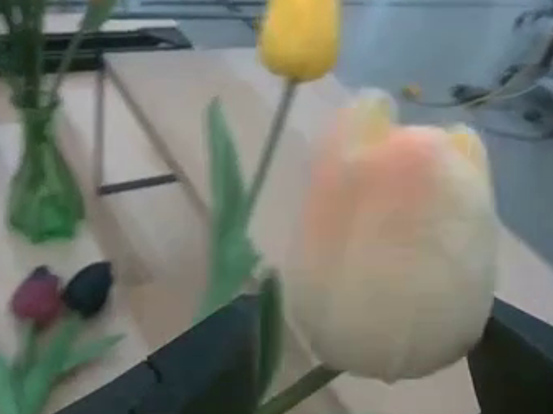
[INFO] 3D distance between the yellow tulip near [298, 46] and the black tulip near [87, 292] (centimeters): 26
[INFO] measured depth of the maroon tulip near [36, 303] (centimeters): 39
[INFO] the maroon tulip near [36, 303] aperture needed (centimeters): 4
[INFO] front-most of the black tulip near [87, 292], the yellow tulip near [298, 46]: yellow tulip
